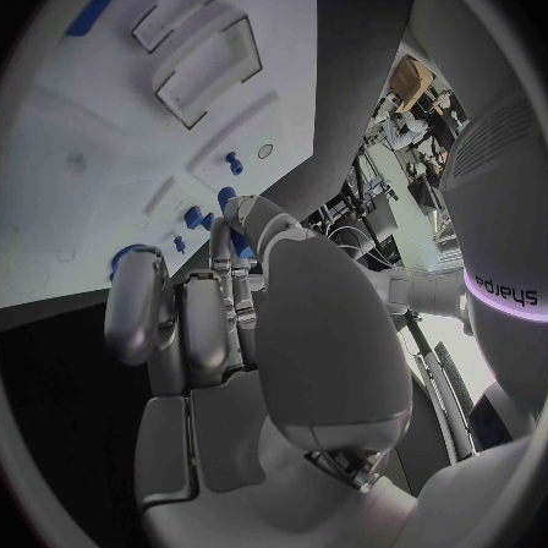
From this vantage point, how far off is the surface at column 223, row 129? It's about 13.2 cm away.
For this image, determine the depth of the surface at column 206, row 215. It's roughly 22.9 cm from the lens.
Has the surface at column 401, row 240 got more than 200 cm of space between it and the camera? Yep
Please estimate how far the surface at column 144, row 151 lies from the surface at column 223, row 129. roughly 7.4 cm
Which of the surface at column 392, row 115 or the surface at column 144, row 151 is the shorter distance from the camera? The surface at column 144, row 151.
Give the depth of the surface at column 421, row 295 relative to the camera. That's 36.1 cm.
